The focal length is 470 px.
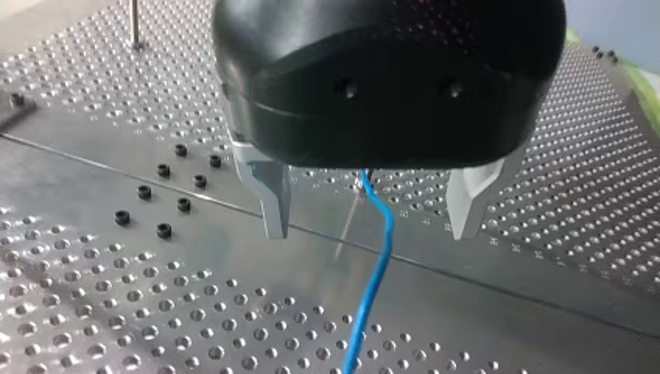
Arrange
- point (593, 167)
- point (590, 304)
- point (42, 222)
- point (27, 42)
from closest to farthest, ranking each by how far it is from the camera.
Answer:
point (42, 222) → point (590, 304) → point (27, 42) → point (593, 167)

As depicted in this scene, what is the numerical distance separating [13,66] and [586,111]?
2.287 ft

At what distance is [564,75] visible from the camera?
766mm

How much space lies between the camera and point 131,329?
0.893 ft

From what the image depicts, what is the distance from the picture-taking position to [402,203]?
419mm

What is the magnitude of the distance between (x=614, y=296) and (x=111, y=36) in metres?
0.56

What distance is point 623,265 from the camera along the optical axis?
42.2 cm

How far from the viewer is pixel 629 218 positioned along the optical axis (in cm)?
48.5

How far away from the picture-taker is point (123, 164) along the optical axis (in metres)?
0.38

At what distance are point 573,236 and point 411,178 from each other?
157mm

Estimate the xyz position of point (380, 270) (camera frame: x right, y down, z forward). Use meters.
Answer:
(0.034, 0.054, 0.347)

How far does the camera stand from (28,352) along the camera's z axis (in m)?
0.25

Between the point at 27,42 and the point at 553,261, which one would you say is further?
the point at 27,42

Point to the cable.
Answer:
(374, 289)

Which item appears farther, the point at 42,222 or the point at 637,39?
the point at 637,39

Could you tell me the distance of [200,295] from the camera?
299 millimetres

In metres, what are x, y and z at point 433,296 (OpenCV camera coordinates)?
(0.072, 0.072, 0.343)

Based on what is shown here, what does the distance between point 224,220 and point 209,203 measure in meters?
0.02
